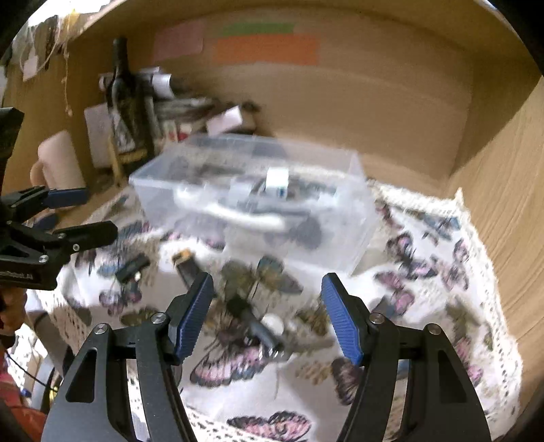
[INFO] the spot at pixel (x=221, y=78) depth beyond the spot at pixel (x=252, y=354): 20.5 centimeters
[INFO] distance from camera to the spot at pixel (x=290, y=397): 11.3 centimeters
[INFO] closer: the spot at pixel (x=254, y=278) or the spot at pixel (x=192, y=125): the spot at pixel (x=254, y=278)
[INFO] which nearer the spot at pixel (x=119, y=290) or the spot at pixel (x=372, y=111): the spot at pixel (x=119, y=290)
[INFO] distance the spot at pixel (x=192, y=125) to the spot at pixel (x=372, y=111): 32.4 centimeters
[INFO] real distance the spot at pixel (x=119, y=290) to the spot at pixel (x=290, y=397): 18.6 centimeters
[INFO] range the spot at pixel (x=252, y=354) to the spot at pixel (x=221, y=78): 45.6 centimeters
